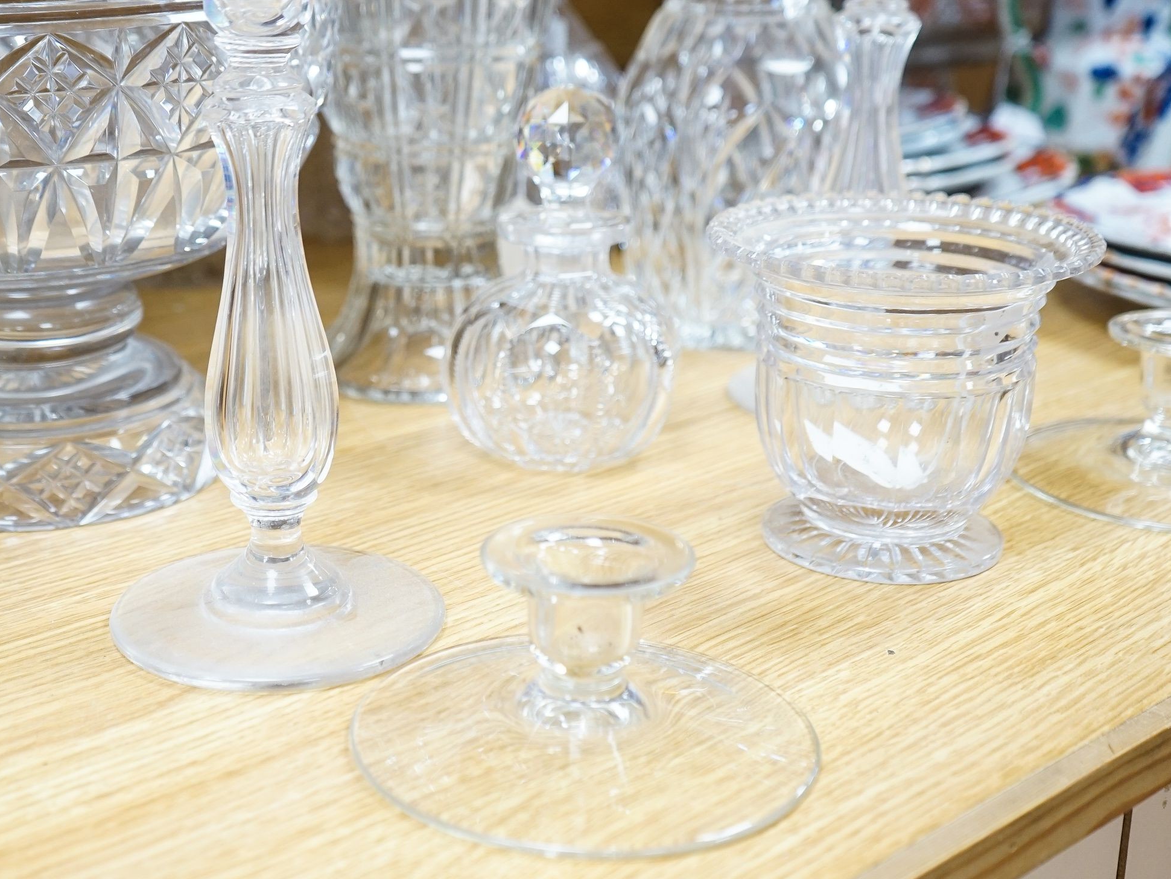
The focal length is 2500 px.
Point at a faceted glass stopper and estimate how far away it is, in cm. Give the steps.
Location: (565, 145)
Endpoints: (558, 203), (572, 87)
Span in pixels = sqrt((572 - 558)**2 + (203 - 87)**2) = 117 px
Actual span ~ 3.8 cm
Depth = focal length * actual span / span in pixels = 2500 * 3.8 / 117 = 81.2 cm
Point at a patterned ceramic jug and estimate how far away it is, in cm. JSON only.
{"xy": [1094, 20], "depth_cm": 124.2}
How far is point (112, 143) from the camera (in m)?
0.750
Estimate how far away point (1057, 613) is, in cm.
71.8
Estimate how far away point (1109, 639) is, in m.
0.701
